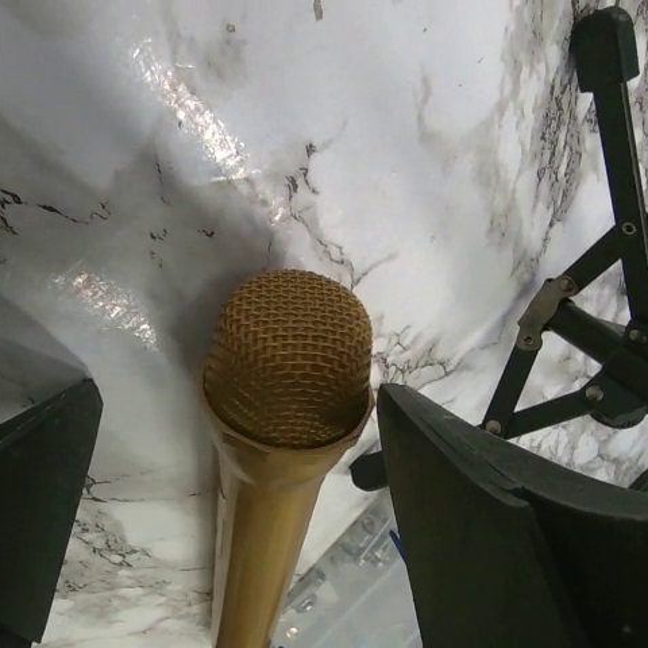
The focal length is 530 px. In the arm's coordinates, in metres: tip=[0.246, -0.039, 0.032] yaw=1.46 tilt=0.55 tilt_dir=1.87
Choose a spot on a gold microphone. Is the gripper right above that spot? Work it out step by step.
Gold microphone: pixel (285, 388)
Going straight down, the gripper lands at: (241, 397)
Error right in the picture ~ 0.004 m
Error up in the picture ~ 0.015 m
Picture right, in the arm's axes = (cos(yaw), sin(yaw)) = (cos(1.46), sin(1.46)) = (0.111, 0.994)
Picture up, in the arm's axes = (-sin(yaw), cos(yaw)) = (-0.994, 0.111)
Move = error right * picture right + error up * picture up = 0.004 * (0.111, 0.994) + 0.015 * (-0.994, 0.111) = (-0.014, 0.006) m
New position = tip + move = (0.246, -0.039) + (-0.014, 0.006) = (0.232, -0.033) m
Distance to move = sqrt((-0.014)**2 + 0.006**2) = 0.015 m
Lined up (within 0.02 m)? 0.015 < 0.02, so yes
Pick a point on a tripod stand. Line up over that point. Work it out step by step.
Tripod stand: pixel (643, 378)
Going straight down, the gripper lands at: (241, 397)
Error right in the picture ~ 0.140 m
Error up in the picture ~ -0.025 m (measured in the arm's xy plane; from this camera angle, the point appears above the landing spot)
Picture right, in the arm's axes = (cos(yaw), sin(yaw)) = (cos(1.46), sin(1.46)) = (0.111, 0.994)
Picture up, in the arm's axes = (-sin(yaw), cos(yaw)) = (-0.994, 0.111)
Move = error right * picture right + error up * picture up = 0.140 * (0.111, 0.994) + (-0.025) * (-0.994, 0.111) = (0.040, 0.136) m
New position = tip + move = (0.246, -0.039) + (0.040, 0.136) = (0.286, 0.097) m
Distance to move = sqrt(0.040**2 + 0.136**2) = 0.142 m
Lined up to begin with (within 0.02 m)? 0.142 >= 0.02, so no
